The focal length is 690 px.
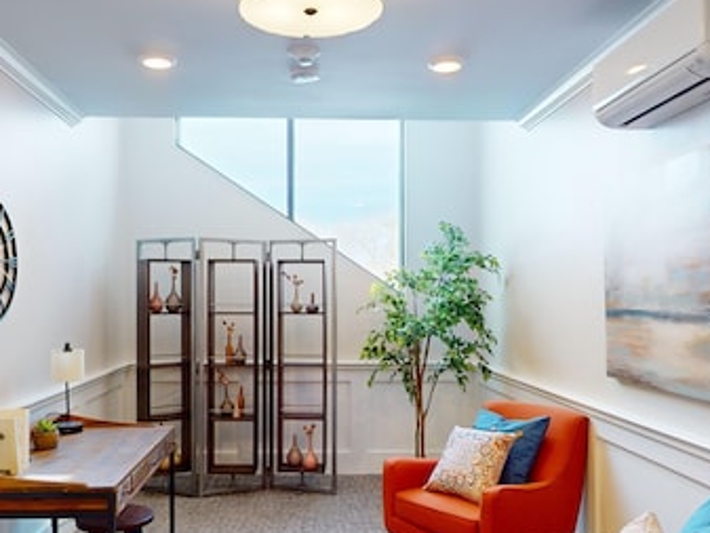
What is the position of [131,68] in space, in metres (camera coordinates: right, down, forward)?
(-1.06, -0.93, 3.27)

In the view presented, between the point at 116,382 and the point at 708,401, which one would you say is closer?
the point at 708,401

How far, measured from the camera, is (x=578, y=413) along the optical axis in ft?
11.1

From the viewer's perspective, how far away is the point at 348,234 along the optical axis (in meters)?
5.73

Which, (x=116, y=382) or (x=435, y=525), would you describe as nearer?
(x=435, y=525)

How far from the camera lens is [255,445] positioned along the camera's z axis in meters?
5.17

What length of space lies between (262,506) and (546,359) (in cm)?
218

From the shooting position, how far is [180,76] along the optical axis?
3413mm

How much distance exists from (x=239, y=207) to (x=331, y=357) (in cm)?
143

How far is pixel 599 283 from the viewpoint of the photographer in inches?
131

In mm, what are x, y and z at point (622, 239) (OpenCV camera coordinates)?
(1119, -111, 2974)

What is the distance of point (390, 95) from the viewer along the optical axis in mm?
3750

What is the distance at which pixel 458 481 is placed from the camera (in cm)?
331

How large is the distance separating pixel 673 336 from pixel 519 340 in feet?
6.20

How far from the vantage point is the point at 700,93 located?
238 centimetres

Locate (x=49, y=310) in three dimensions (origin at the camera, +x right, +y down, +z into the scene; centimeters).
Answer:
(-170, 25, 376)

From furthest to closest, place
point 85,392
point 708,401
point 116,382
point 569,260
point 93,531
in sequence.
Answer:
point 116,382, point 85,392, point 569,260, point 93,531, point 708,401

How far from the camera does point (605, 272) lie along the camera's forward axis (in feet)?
10.3

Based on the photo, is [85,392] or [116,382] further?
[116,382]

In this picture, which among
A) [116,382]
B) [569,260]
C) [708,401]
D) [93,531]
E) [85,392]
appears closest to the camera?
[708,401]

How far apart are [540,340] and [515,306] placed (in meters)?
0.49

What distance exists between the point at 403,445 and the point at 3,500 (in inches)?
145

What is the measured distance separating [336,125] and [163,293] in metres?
1.99
